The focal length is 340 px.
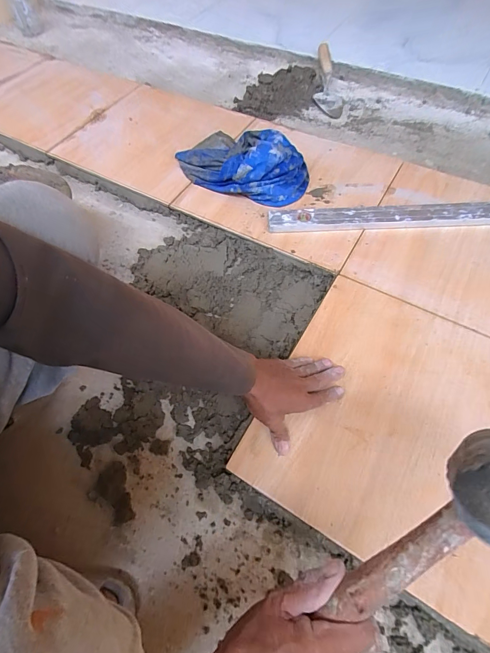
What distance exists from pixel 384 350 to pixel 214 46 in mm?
1270

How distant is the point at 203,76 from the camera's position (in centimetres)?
113.5

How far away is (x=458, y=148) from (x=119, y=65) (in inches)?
45.19

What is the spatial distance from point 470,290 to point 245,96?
85.6cm

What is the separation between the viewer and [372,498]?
1.493ft

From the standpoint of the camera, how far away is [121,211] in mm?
780

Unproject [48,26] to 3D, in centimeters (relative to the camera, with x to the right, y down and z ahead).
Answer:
(-85.7, -130.2, 140.3)

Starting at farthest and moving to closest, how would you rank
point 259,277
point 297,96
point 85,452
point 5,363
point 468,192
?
point 297,96 > point 468,192 > point 259,277 > point 85,452 > point 5,363

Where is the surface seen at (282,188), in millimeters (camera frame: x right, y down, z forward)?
(79, -295, 727)

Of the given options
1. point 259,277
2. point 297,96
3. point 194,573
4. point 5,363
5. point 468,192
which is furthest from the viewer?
point 297,96

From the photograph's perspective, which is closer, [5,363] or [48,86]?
[5,363]

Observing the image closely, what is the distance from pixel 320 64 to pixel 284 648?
132.4cm

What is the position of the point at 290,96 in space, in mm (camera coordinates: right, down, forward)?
(129, -678, 999)

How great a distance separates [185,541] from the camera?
0.454 meters

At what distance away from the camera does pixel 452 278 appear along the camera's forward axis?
0.638 m

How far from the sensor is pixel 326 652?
0.836 feet

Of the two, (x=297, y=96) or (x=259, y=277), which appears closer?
(x=259, y=277)

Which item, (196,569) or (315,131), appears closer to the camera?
(196,569)

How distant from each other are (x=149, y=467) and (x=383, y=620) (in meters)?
0.350

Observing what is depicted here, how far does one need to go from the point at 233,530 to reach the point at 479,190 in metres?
0.815

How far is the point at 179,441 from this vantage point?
1.700 ft

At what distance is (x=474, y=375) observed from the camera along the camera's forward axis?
0.542 metres

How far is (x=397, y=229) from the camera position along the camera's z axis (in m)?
0.701
